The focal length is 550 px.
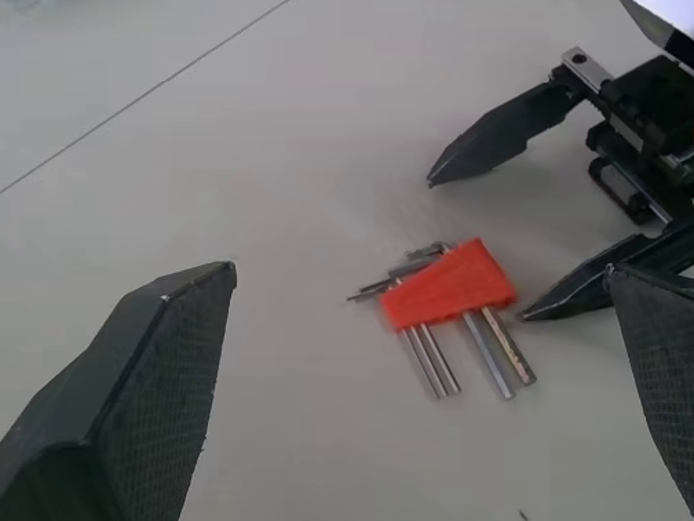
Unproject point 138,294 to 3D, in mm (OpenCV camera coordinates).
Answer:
(-30, 5, 80)

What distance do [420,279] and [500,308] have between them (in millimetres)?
33

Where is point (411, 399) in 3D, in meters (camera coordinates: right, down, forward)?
(0.022, 0.048, 0.189)

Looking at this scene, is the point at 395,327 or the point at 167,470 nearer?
the point at 167,470

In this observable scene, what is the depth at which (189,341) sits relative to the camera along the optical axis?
81 mm

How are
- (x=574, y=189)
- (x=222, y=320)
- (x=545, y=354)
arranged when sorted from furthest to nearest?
(x=574, y=189) → (x=545, y=354) → (x=222, y=320)

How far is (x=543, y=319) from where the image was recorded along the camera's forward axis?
202 mm

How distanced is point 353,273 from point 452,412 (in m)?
0.066

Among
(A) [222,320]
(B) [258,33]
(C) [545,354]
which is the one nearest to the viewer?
(A) [222,320]

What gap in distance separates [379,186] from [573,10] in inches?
7.88

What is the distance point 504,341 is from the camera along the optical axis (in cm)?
19.9

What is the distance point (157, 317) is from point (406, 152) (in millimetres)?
201

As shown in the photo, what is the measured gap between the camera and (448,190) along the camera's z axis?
244 millimetres

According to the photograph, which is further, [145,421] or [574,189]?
[574,189]

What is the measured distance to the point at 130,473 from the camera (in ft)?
0.211

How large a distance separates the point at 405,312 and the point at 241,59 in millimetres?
184

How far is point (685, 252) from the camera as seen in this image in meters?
0.195

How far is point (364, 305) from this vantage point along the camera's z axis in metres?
0.211

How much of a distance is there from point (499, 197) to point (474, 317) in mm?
64

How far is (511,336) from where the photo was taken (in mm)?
201

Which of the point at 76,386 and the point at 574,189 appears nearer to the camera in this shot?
the point at 76,386

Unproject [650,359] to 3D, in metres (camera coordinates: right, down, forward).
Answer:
(0.049, 0.016, 0.086)

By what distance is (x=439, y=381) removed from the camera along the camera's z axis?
19.2cm
